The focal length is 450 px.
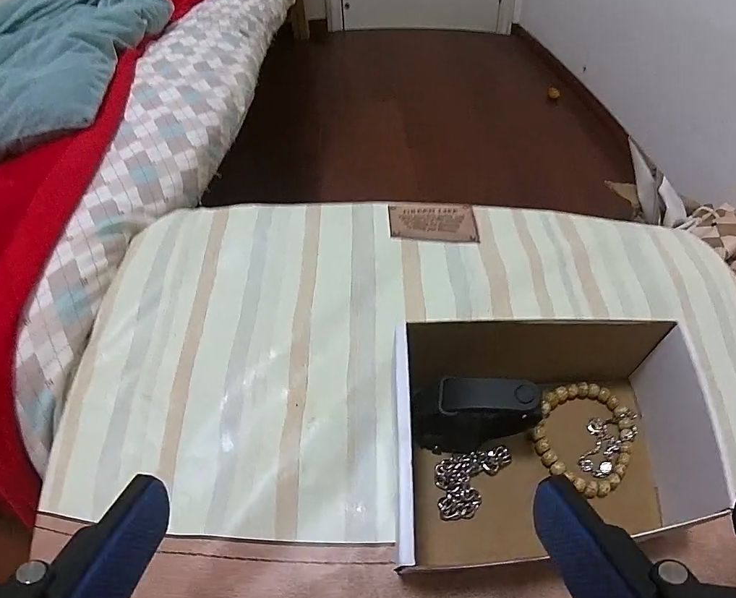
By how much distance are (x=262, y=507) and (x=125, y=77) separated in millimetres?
612

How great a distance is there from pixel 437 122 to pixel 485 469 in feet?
4.265

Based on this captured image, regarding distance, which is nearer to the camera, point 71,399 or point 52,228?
point 71,399

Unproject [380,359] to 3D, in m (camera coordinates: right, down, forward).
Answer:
(0.008, 0.040, 0.292)

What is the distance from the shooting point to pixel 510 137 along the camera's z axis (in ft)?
4.261

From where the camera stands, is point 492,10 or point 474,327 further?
point 492,10

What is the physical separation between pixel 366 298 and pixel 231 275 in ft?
0.358

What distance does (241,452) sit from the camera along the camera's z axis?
252 millimetres

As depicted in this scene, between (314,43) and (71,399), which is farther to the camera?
(314,43)

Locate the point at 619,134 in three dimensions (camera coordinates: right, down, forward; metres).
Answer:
(0.857, -0.583, 1.273)

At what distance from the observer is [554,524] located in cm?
9.0

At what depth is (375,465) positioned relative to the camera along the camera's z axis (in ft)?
0.815

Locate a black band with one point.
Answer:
(483, 400)

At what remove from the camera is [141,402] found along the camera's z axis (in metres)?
0.272

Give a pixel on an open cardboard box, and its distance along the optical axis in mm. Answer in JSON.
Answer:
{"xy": [401, 436], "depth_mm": 188}

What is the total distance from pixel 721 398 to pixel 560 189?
0.996 meters

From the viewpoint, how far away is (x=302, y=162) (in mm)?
1209

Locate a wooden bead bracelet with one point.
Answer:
[542,443]

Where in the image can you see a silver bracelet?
(606, 443)

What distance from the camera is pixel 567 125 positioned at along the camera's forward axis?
1376 mm

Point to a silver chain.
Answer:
(461, 487)

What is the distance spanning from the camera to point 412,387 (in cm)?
26.4
